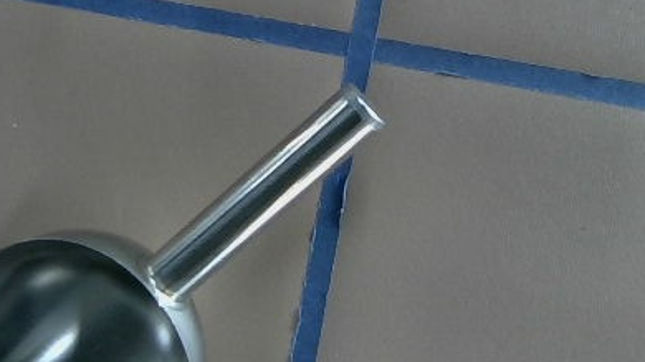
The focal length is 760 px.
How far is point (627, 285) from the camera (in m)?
0.291
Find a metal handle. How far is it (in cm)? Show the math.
Position in the image: (324, 141)
Opposite edges: (156, 285), (366, 103)
Size in the image = √((366 - 156)² + (285 - 103)²) = 278 px
Physical size ≈ 9.5 cm
Distance = focal length · physical size / size in the image = 760 · 9.5 / 278 = 26.0 cm
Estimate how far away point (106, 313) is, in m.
0.268
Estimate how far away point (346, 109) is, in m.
0.247
